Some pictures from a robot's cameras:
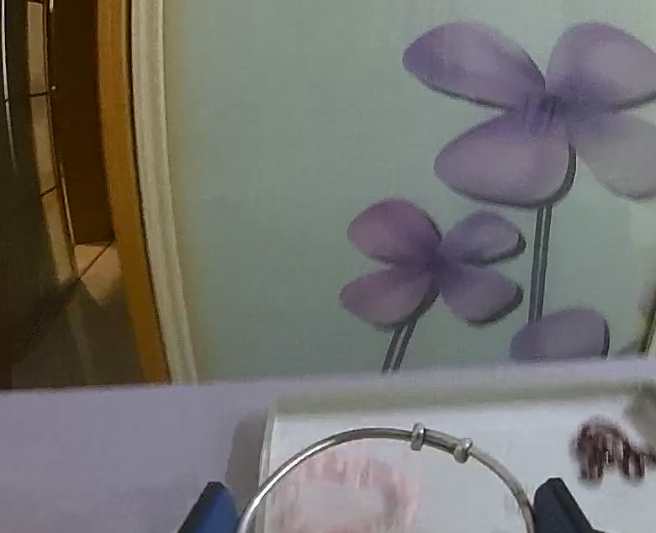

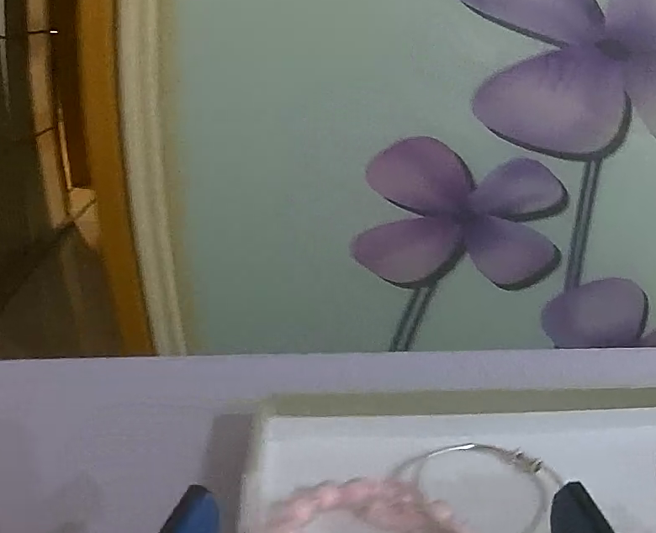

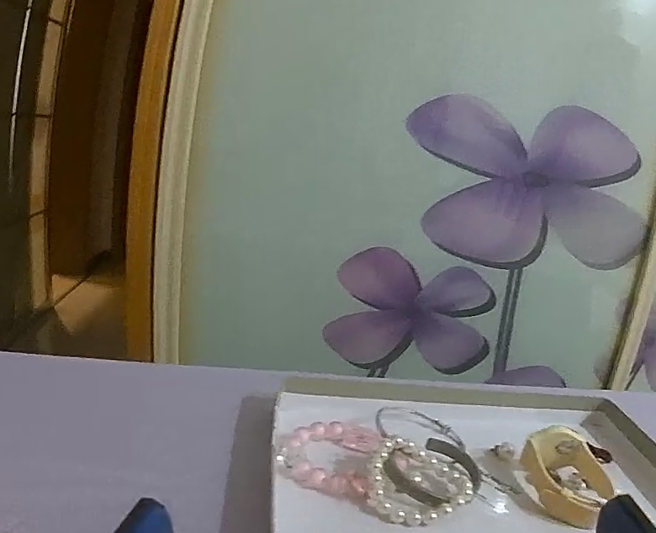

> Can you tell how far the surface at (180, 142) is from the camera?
The depth is 70.7 cm.
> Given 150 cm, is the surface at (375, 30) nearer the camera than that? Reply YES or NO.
YES
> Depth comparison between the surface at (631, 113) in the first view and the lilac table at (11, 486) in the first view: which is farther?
That's the surface at (631, 113) in the first view.
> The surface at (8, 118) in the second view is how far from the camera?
It's about 184.4 cm away.
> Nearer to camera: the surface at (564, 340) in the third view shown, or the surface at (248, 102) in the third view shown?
The nearer one is the surface at (248, 102) in the third view shown.
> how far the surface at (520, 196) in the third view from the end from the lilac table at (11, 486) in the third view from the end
My estimate is 70.2 cm.
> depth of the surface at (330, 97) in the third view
Somewhere near 72.5 cm.
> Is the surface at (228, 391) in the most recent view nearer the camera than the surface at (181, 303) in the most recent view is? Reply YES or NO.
YES
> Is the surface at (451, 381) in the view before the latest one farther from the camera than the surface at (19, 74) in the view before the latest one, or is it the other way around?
The surface at (19, 74) in the view before the latest one.
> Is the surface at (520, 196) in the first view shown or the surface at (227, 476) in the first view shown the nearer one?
The nearer one is the surface at (227, 476) in the first view shown.
